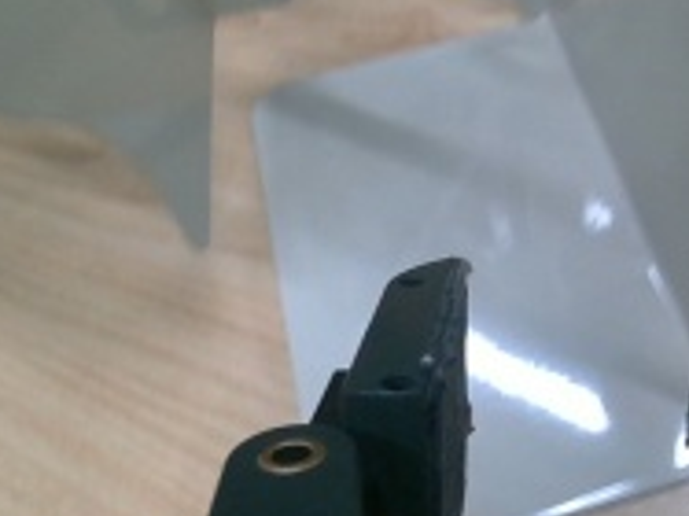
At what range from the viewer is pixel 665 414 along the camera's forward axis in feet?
0.503

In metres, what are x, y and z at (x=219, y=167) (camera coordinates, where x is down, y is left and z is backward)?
(-0.023, 0.031, -0.223)

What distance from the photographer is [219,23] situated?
0.839 feet

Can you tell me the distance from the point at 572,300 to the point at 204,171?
10.2 cm

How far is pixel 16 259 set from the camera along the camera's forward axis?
0.738ft

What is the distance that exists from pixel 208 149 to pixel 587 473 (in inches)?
5.11

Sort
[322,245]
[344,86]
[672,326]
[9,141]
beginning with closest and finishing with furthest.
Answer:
[672,326] < [322,245] < [344,86] < [9,141]

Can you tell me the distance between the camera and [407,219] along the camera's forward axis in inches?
7.78

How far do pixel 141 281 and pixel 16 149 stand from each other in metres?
0.066

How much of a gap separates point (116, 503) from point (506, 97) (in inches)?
5.27

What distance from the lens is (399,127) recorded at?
21.5cm

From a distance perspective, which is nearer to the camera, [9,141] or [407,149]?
[407,149]

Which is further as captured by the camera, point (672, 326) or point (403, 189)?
point (403, 189)

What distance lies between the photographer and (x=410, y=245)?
193 millimetres

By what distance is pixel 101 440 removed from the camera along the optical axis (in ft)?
0.619

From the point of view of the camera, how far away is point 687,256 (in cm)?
16.9

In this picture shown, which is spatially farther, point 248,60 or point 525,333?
point 248,60

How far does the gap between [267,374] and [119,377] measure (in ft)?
0.114

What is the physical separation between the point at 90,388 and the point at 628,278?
12.5cm

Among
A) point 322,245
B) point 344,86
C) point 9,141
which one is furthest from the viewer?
point 9,141

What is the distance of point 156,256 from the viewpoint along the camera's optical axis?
21.3 centimetres

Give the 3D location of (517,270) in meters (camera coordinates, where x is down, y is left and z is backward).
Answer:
(0.003, -0.040, -0.181)

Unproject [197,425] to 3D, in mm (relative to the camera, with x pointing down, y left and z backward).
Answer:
(37, 31, -183)
